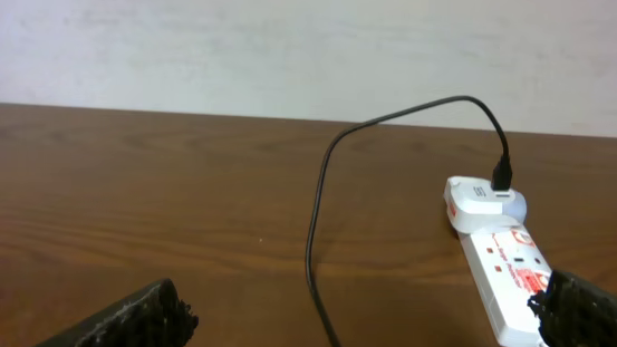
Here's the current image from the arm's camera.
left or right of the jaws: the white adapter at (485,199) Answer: The answer is right.
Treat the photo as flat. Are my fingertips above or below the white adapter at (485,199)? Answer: In the photo, the fingertips are below the white adapter at (485,199).
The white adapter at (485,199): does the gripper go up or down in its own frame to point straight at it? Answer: It's down.
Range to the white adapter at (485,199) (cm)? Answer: The depth is 33.2 cm.
